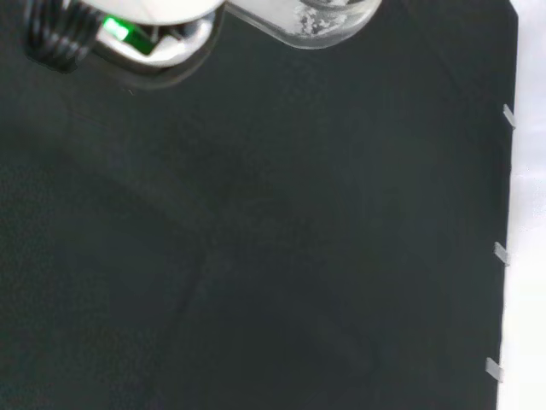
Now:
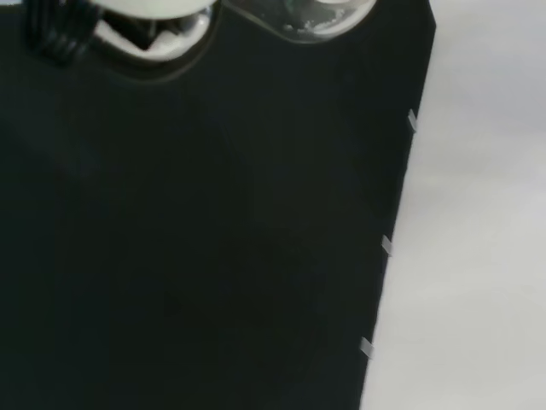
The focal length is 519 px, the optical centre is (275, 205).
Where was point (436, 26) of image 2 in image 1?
[517, 15]
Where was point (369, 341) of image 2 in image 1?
[500, 363]
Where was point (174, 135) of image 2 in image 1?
[242, 149]
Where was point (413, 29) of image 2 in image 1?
[492, 22]
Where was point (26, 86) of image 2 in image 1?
[85, 111]
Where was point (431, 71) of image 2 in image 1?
[520, 62]
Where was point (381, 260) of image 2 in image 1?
[498, 272]
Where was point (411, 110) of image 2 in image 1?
[506, 105]
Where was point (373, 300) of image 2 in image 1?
[496, 316]
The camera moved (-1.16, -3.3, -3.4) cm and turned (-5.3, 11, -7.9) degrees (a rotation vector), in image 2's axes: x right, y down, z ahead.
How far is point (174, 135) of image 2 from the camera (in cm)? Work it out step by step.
In image 1: (242, 149)
Lens distortion: small
Corrected for the turn = (242, 149) rotated by (5.3, -11, 7.9) degrees = (150, 86)
Shift in y = 86 - 135 = -49 px
Pixels from centre = 86 - 205 = -119 px
Depth = (focal length * move down - pixels from centre * move ahead) / shift = (519 * (-3.3) - (-119) * (-3.4)) / (-49) = (-1712.7 - 404.6) / (-49) = -2117.3 / (-49) = 43.2 cm
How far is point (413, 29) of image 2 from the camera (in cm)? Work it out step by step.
In image 1: (492, 22)
Lens distortion: small
Corrected for the turn = (492, 22) rotated by (5.3, -11, 7.9) degrees = (413, 4)
Shift in y = 4 - 29 = -25 px
Pixels from centre = 4 - 205 = -201 px
Depth = (focal length * move down - pixels from centre * move ahead) / shift = (519 * (-3.3) - (-201) * (-3.4)) / (-25) = (-1712.7 - 683.4) / (-25) = -2396.1 / (-25) = 95.8 cm
